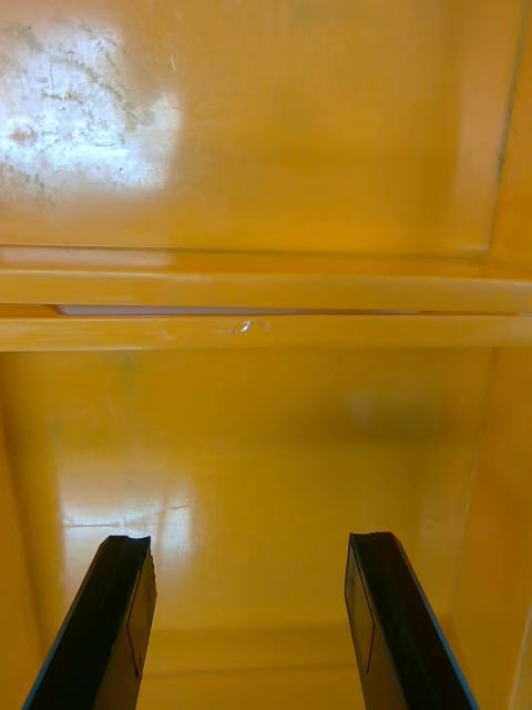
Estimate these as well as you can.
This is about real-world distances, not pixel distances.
Straight-line distance, point (288, 385) to point (180, 265): 9.7 cm.
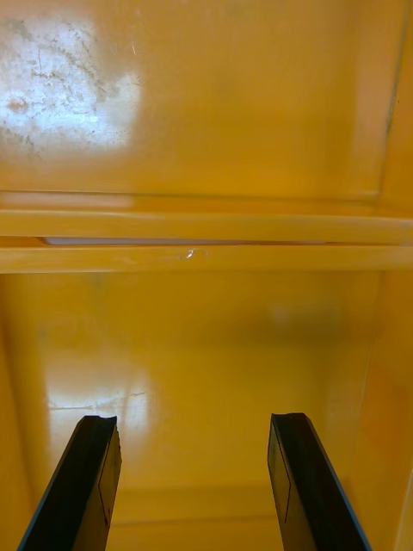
Straight-line distance, point (247, 374) to point (307, 114): 20.5 cm.
